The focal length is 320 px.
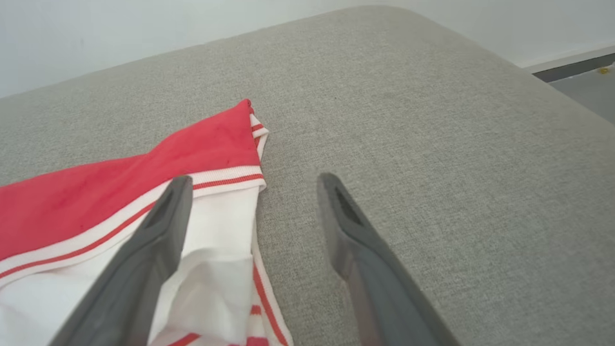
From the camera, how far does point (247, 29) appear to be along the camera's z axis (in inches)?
21.37

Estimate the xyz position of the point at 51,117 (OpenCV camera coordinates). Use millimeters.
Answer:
(-240, -53, 268)

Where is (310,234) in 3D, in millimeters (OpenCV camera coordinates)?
(1, 32, 167)

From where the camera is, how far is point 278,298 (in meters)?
0.14

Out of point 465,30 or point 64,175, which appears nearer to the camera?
point 64,175

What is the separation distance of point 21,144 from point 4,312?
0.565ft

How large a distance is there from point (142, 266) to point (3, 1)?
605 mm

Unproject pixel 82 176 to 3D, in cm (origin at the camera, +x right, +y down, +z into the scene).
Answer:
(-14.9, 0.2, 19.2)

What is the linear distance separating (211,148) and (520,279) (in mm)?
177

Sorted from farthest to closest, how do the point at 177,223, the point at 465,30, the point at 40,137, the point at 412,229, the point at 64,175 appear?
the point at 465,30 > the point at 40,137 > the point at 64,175 > the point at 412,229 > the point at 177,223

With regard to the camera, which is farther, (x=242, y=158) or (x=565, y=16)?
(x=565, y=16)

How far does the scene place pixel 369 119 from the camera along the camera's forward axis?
0.23 metres

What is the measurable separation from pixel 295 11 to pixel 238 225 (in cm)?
49.2

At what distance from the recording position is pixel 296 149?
0.21 metres

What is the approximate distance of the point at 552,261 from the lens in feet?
0.51

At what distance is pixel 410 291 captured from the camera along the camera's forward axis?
69 millimetres

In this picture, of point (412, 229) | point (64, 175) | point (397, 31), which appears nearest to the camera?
point (412, 229)

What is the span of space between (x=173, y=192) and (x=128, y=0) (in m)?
0.52

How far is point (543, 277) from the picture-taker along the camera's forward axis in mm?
151

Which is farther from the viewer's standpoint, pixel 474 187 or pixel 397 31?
pixel 397 31

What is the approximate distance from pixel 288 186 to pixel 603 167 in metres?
0.18

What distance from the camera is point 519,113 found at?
0.753ft

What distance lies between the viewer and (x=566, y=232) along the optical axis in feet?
0.54
